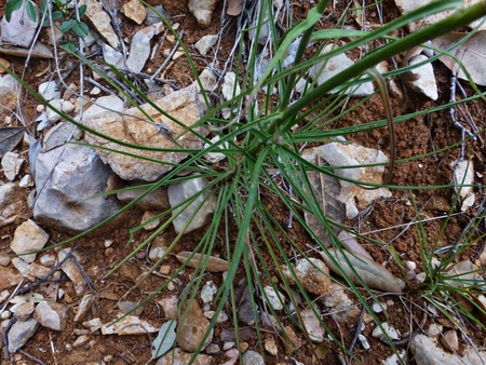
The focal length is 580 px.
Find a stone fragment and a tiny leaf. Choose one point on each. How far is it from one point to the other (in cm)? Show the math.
Stone fragment: pixel (148, 135), depth: about 37.1 cm
Tiny leaf: pixel (362, 271), depth: about 37.0 cm
Difference across the image: about 16.2 cm
Depth difference = 37.1 - 37.0 = 0.1 cm
Total distance = sqrt(difference across the image^2 + depth difference^2) = sqrt(16.2^2 + 0.1^2) = 16.2 cm
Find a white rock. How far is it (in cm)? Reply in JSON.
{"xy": [336, 69], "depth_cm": 40.9}
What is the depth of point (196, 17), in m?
0.418
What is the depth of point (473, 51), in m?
0.416
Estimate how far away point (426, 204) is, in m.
0.391
